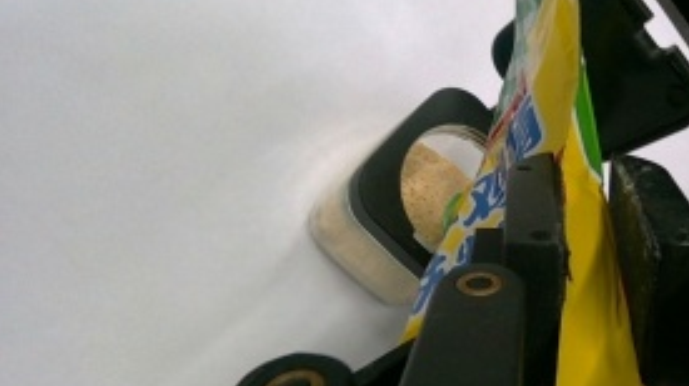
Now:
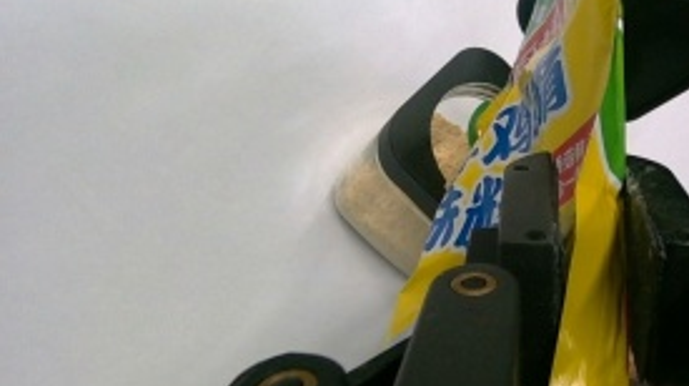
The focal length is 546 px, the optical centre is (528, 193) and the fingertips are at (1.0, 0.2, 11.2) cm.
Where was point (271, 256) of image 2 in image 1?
[249, 285]
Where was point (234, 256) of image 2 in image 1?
[211, 285]
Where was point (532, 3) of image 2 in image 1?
[508, 51]
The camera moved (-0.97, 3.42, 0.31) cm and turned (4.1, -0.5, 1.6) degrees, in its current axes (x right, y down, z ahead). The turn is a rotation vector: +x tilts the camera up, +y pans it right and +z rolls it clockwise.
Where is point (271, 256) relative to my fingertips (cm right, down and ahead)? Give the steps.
In image 1: (249, 285)
Lens distortion: small
Corrected for the turn = (249, 285) rotated by (-4.1, 0.5, -1.6) degrees = (254, 333)
Shift in y = 333 - 256 = 77 px
Pixels from centre = 333 - 193 = 140 px
Depth = (focal length × move down - pixels from centre × move ahead) / shift = (546 × 3.42 - 140 × 0.31) / 77 = (1867.32 - 43.4) / 77 = 1823.92 / 77 = 23.7 cm
Right of the camera = (x - centre x) × depth / focal length = (271 - 528) × 23.7 / 546 = -11.2 cm
Down from the camera = (y - centre y) × depth / focal length = (256 - 193) × 23.7 / 546 = 2.7 cm
Offset = (right, down, depth) - fingertips = (-11.2, 2.7, 23.7) - (1.0, 0.2, 11.2) = (-12.2, 2.5, 12.5) cm
Between the fingers? no
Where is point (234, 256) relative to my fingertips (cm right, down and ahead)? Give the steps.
In image 1: (211, 285)
Lens distortion: small
Corrected for the turn = (211, 285) rotated by (-4.1, 0.5, -1.6) degrees = (216, 334)
Shift in y = 334 - 256 = 78 px
Pixels from centre = 334 - 193 = 141 px
Depth = (focal length × move down - pixels from centre × move ahead) / shift = (546 × 3.42 - 141 × 0.31) / 78 = (1867.32 - 43.71) / 78 = 1823.61 / 78 = 23.4 cm
Right of the camera ≈ -12.7 cm
Down from the camera ≈ 2.8 cm
Offset = (right, down, depth) - fingertips = (-12.7, 2.8, 23.4) - (1.0, 0.2, 11.2) = (-13.7, 2.6, 12.2) cm
Between the fingers? no
